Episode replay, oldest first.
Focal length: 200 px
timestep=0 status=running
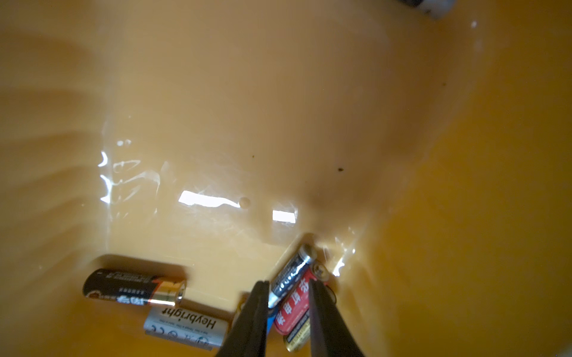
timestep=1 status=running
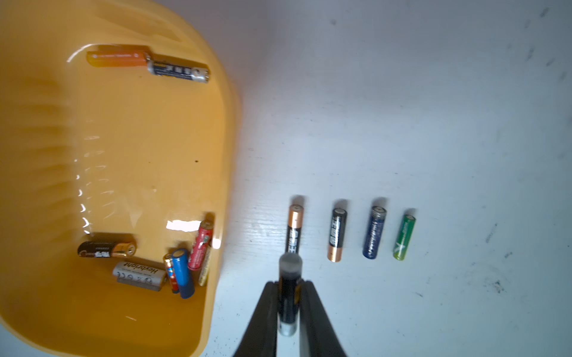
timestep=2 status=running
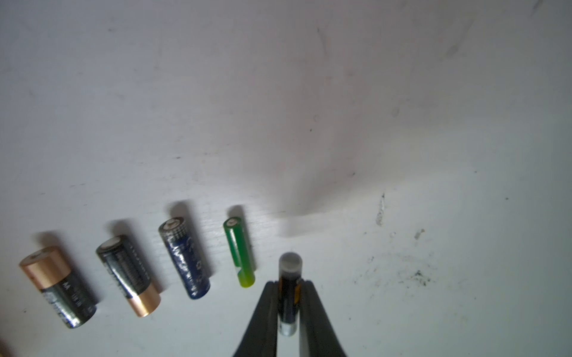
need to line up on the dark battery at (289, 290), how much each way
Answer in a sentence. Along its own axes, the gripper should go toward the dark battery at (289, 290) by 1 millimeter right and 10 millimeters up.
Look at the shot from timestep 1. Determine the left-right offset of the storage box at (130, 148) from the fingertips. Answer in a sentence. To line the gripper up with the storage box at (130, 148), it needs to move 137 millimeters left.
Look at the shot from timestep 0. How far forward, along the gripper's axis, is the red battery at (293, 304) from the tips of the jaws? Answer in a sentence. Only counting the approach direction, the red battery at (293, 304) is forward of the fingertip plane by 11 millimeters.
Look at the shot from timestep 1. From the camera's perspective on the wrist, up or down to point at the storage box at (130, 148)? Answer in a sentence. In my own camera frame, to point at the storage box at (130, 148) I have to go up.
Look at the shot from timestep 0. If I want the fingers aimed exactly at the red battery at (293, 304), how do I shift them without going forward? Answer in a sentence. The planar move that aligns the end effector with the red battery at (293, 304) is 4 millimeters right and 27 millimeters down.
